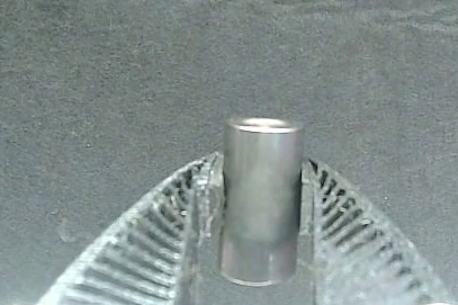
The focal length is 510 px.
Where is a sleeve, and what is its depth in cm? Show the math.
Pixel: (263, 207)
Edge pixels: (225, 200), (300, 203)
Span in the image = √((300 - 225)² + (203 - 200)²) = 75 px
True span ≈ 1.9 cm
Distance from the camera = focal length × true span / span in the image = 510 × 1.9 / 75 = 12.9 cm
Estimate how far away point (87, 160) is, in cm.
27.0
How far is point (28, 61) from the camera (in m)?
0.27
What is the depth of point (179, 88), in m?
0.27
